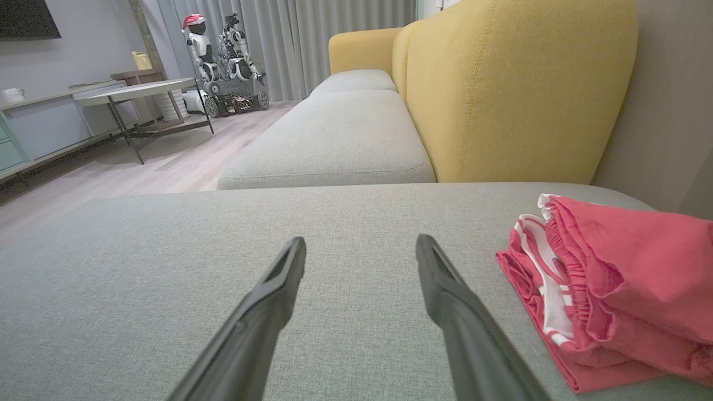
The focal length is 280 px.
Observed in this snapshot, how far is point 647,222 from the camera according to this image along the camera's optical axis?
22.3cm

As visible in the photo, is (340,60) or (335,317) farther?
(340,60)

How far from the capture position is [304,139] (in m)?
0.771

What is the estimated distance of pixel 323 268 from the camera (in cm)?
30.1

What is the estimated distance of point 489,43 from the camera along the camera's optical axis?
46.1 centimetres

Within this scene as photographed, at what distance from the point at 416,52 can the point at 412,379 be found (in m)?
1.205

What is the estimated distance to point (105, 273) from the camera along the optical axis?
1.075 feet

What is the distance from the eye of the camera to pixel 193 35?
301.7 centimetres

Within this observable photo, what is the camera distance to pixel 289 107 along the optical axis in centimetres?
324.1

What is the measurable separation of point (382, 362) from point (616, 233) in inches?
8.30

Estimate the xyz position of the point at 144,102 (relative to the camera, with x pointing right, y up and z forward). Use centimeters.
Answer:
(-224.1, 127.1, 282.9)

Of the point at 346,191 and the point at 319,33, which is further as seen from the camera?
the point at 319,33

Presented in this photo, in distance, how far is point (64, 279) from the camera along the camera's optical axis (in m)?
0.327

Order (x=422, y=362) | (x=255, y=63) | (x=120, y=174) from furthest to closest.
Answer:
(x=255, y=63), (x=120, y=174), (x=422, y=362)

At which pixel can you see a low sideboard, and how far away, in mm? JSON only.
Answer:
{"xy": [50, 122], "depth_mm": 1765}

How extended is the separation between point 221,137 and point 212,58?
5.293ft

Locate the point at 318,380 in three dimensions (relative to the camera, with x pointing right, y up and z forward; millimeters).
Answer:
(-29, -121, 210)

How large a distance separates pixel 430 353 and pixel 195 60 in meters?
4.003
